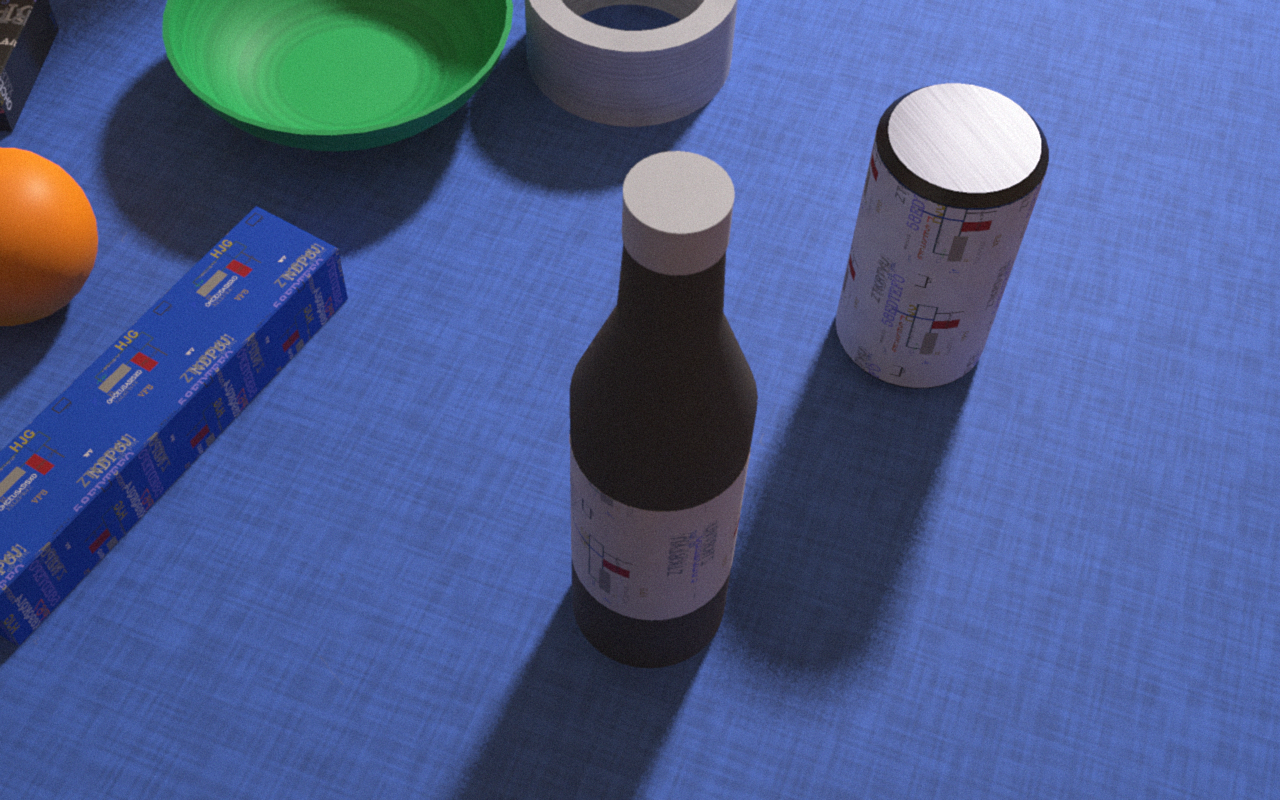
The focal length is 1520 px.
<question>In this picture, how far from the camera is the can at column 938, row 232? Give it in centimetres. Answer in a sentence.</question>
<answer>The estimated depth of the can at column 938, row 232 from the camera is 57.5 cm.</answer>
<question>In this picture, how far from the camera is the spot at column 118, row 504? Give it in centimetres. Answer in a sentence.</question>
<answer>The estimated depth of the spot at column 118, row 504 from the camera is 59.2 cm.</answer>
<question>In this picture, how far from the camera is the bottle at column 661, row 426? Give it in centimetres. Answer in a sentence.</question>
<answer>The estimated depth of the bottle at column 661, row 426 from the camera is 45.7 cm.</answer>
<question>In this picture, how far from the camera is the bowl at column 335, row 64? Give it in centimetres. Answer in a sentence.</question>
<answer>The estimated depth of the bowl at column 335, row 64 from the camera is 76.0 cm.</answer>
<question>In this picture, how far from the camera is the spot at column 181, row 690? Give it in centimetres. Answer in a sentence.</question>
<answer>The estimated depth of the spot at column 181, row 690 from the camera is 56.9 cm.</answer>
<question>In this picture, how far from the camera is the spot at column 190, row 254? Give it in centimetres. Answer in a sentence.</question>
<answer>The estimated depth of the spot at column 190, row 254 from the camera is 69.1 cm.</answer>
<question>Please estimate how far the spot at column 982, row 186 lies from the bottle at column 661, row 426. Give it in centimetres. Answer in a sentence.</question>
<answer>The Euclidean distance from the spot at column 982, row 186 to the bottle at column 661, row 426 measures 18.2 cm.</answer>
